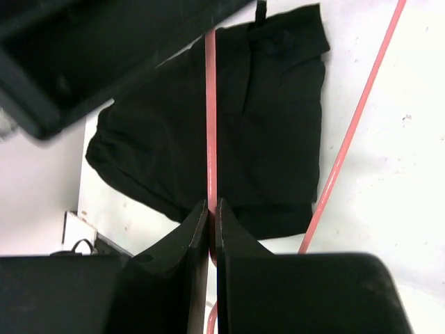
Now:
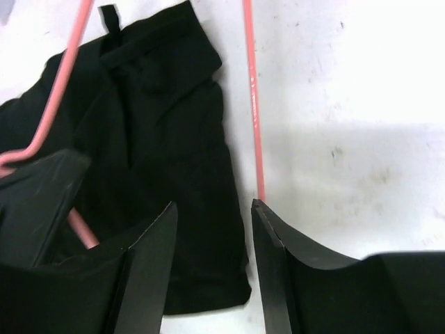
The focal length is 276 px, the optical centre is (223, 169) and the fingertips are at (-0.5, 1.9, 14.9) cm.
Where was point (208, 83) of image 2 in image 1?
[318, 59]
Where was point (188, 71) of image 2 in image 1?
[308, 47]
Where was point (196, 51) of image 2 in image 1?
[316, 35]
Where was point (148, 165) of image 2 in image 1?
[258, 111]
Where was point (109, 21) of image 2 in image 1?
[259, 11]
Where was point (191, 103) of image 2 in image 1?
[304, 68]
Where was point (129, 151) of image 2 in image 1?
[245, 101]
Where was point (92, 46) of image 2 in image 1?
[243, 26]
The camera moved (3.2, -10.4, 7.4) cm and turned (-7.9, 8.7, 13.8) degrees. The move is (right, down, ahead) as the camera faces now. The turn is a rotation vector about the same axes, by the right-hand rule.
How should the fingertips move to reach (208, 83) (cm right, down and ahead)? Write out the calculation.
Same point in image 1: (318, 59)
Lens distortion: small
Corrected for the turn = (318, 59) rotated by (7.9, -8.7, -13.8) degrees = (244, 1)
Shift in y = 1 - 83 = -82 px
Pixels from centre = 1 - 169 = -168 px
Depth = (focal length × move down - pixels from centre × move ahead) / shift = (276 × (-10.4) - (-168) × 7.4) / (-82) = (-2870.4 - (-1243.2)) / (-82) = -1627.2 / (-82) = 19.8 cm
Right of the camera = (x - centre x) × depth / focal length = (208 - 223) × 19.8 / 276 = -1.1 cm
Down from the camera = (y - centre y) × depth / focal length = (83 - 169) × 19.8 / 276 = -6.2 cm
Offset = (right, down, depth) - fingertips = (-1.1, -6.2, 19.8) - (-0.5, 1.9, 14.9) = (-0.6, -8.1, 4.9) cm
Between the fingers? no
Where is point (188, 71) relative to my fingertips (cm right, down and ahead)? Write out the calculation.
Same point in image 1: (308, 47)
Lens distortion: small
Corrected for the turn = (308, 47) rotated by (7.9, -8.7, -13.8) degrees = (232, -10)
Shift in y = -10 - 71 = -81 px
Pixels from centre = -10 - 169 = -179 px
Depth = (focal length × move down - pixels from centre × move ahead) / shift = (276 × (-10.4) - (-179) × 7.4) / (-81) = (-2870.4 - (-1324.6)) / (-81) = -1545.8 / (-81) = 19.1 cm
Right of the camera = (x - centre x) × depth / focal length = (188 - 223) × 19.1 / 276 = -2.4 cm
Down from the camera = (y - centre y) × depth / focal length = (71 - 169) × 19.1 / 276 = -6.8 cm
Offset = (right, down, depth) - fingertips = (-2.4, -6.8, 19.1) - (-0.5, 1.9, 14.9) = (-1.9, -8.7, 4.2) cm
Between the fingers? no
